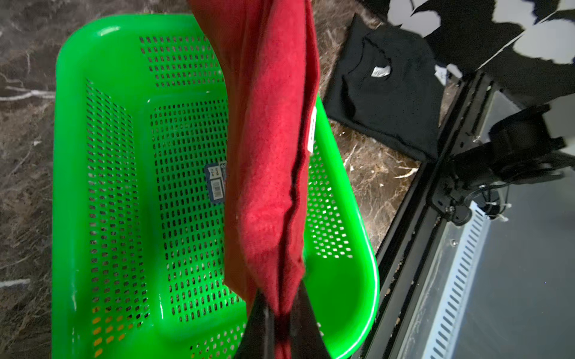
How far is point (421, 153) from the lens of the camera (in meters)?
0.381

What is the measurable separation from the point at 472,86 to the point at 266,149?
2.076ft

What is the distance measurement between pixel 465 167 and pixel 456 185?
3.5 cm

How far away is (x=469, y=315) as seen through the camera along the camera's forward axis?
12.37 inches

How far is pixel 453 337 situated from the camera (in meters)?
0.299

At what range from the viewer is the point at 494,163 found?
1.038 feet

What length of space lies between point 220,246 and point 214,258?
16mm

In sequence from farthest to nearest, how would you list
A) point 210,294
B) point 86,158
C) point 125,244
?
point 210,294 > point 125,244 > point 86,158

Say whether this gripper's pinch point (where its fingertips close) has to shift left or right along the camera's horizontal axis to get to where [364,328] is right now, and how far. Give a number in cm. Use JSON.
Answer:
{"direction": "right", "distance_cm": 7.6}

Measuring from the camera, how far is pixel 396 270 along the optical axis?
0.318m

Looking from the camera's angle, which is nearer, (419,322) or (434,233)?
(419,322)

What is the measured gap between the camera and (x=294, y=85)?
8.5cm

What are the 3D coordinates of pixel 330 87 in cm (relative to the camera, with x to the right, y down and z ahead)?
(8.9, -15.4, 38.2)

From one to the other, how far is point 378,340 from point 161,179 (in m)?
0.366

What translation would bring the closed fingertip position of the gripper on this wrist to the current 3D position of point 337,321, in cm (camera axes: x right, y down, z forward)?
(5.4, 8.8, 10.7)

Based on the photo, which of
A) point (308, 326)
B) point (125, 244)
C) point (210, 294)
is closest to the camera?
point (308, 326)

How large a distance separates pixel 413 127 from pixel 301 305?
0.416 m

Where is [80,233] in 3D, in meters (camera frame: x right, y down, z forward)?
(-0.175, 0.047, 0.173)

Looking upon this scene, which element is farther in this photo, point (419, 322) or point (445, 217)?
point (445, 217)

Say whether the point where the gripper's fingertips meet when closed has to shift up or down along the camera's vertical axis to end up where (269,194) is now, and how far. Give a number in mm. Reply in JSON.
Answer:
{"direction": "up", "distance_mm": 43}

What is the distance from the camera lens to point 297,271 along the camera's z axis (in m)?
0.077

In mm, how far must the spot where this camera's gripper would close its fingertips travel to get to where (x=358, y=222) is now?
144

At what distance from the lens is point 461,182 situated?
1.214 ft

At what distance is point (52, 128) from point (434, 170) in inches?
23.86

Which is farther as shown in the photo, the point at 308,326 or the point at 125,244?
the point at 125,244

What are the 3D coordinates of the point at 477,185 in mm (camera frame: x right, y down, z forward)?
(341, 17, 354)

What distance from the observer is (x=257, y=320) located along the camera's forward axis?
0.223 feet
